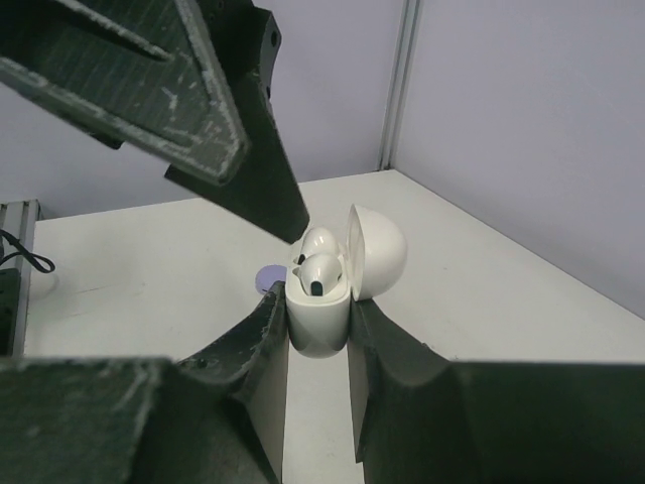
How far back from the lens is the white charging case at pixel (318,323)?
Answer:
Approx. 0.115 metres.
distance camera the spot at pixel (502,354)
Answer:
Approx. 0.447 metres.
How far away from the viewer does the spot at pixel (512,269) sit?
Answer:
Approx. 0.599 metres.
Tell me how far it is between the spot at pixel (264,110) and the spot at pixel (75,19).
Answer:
Approx. 0.089 metres.
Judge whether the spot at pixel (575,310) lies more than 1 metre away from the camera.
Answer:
No.
